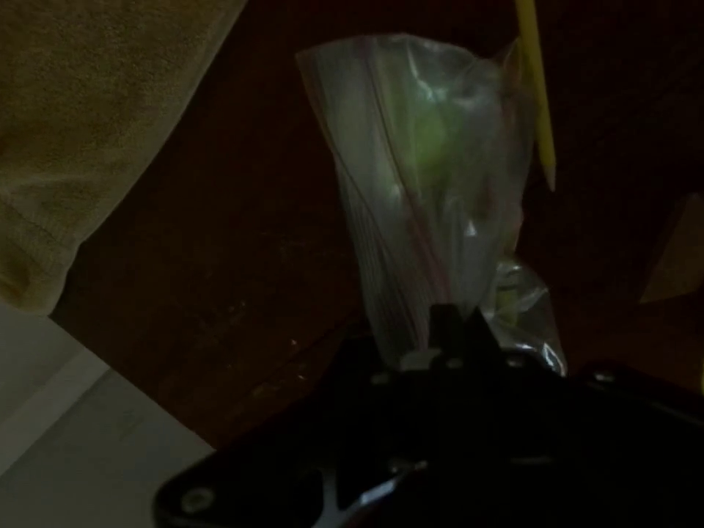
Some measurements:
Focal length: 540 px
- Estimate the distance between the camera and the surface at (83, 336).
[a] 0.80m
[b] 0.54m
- b
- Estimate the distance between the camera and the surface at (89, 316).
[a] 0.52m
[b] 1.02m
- a
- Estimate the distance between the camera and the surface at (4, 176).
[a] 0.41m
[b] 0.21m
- a
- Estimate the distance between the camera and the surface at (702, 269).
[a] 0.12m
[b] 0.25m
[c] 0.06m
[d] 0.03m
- b
